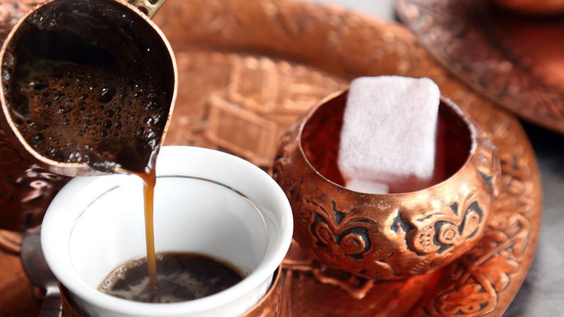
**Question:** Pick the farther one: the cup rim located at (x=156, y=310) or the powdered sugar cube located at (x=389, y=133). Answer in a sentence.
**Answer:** Ranking the cup rim located at (x=156, y=310) and the powdered sugar cube located at (x=389, y=133) by depth, the farther comes out as the powdered sugar cube.

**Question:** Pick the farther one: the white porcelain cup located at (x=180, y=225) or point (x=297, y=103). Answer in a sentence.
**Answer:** Ranking the white porcelain cup located at (x=180, y=225) and point (x=297, y=103) by depth, the farther comes out as point (x=297, y=103).

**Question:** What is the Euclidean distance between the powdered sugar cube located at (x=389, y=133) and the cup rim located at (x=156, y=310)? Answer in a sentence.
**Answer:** The powdered sugar cube located at (x=389, y=133) and the cup rim located at (x=156, y=310) are 3.8 in apart.

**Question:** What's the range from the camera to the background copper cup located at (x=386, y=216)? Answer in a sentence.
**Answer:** The z-distance from the camera to the background copper cup located at (x=386, y=216) is 12.6 in.

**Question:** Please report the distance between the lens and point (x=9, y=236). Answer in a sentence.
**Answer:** Looking through the camera, point (x=9, y=236) is about 14.3 in away.

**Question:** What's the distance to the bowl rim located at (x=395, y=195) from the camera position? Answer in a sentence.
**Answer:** Judging by eye, the bowl rim located at (x=395, y=195) is 12.6 in from the camera.

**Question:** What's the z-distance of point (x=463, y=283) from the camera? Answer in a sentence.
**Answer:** The camera sees point (x=463, y=283) at a depth of 13.5 in.

